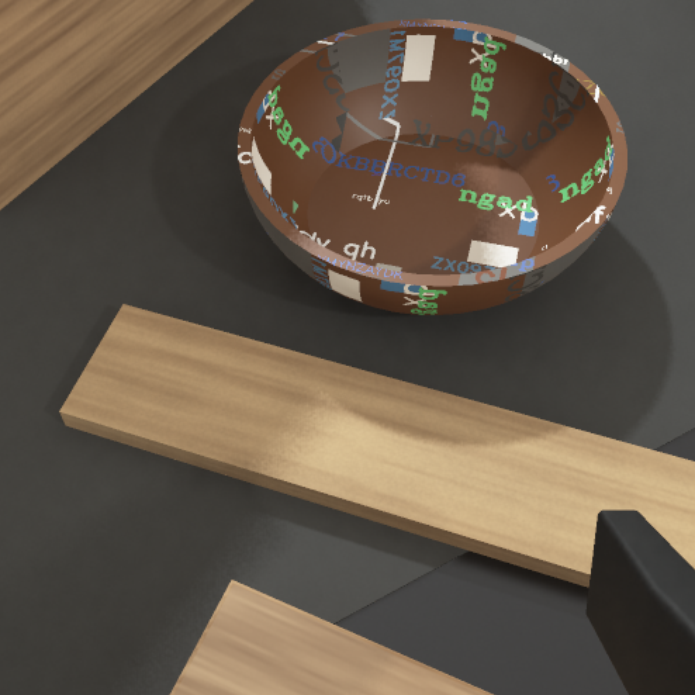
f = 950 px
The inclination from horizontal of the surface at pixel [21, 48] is 90 deg.
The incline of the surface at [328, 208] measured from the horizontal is 0 deg.
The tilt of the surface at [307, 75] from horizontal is 80 deg.
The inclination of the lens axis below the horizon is 54 deg.
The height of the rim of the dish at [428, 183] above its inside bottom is 1 in.
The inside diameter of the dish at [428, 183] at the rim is 3 in.
